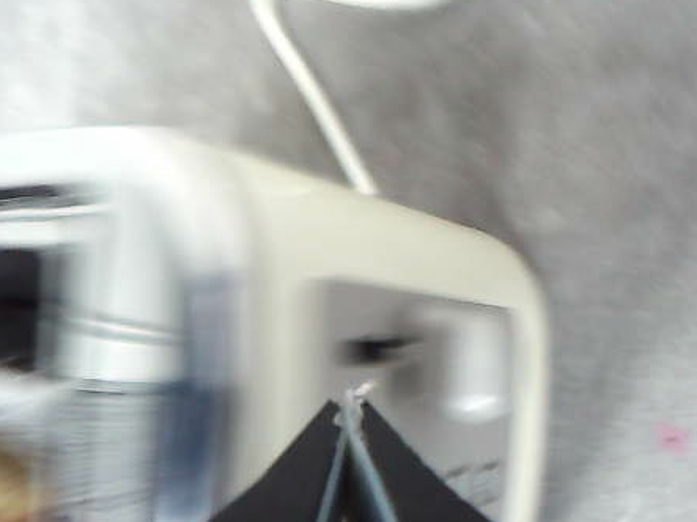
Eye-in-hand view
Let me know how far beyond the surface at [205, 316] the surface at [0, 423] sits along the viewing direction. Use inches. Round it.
Approximately 2 inches.
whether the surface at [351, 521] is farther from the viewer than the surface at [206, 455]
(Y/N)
N.
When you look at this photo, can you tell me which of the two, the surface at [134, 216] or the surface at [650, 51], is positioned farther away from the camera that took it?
The surface at [650, 51].
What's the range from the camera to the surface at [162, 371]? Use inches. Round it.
Approximately 6 inches.
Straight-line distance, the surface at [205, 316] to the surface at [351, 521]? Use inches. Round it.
Approximately 2 inches.
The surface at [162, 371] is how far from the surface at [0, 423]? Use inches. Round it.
Approximately 3 inches.
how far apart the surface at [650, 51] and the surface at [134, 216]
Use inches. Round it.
Approximately 8 inches.
